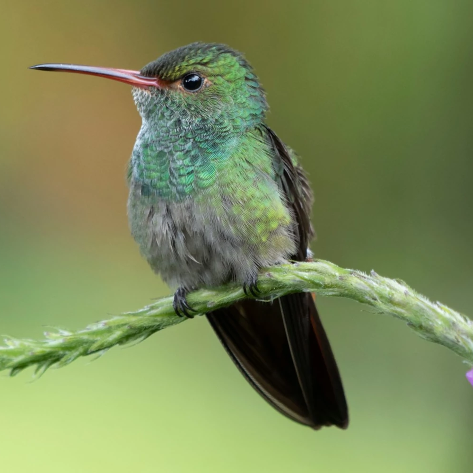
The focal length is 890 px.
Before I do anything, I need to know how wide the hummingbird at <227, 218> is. 3.0 cm
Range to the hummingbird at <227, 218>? 14.6 cm
